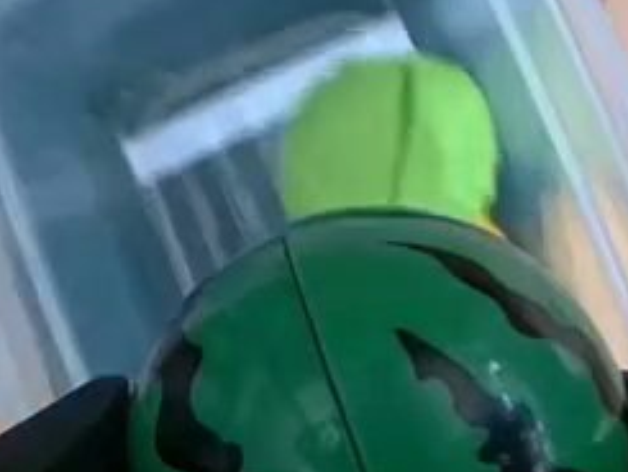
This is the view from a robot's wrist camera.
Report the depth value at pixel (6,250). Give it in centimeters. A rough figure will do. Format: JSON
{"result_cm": 24}

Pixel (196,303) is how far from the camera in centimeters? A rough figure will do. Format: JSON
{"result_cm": 9}

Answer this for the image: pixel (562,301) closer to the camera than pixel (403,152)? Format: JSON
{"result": true}

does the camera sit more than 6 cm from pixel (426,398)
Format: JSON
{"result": true}

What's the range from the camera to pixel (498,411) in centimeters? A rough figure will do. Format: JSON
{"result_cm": 8}

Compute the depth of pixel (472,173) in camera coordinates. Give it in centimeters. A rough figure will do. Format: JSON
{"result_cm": 18}

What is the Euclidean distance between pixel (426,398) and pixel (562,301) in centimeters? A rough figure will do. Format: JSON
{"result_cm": 2}

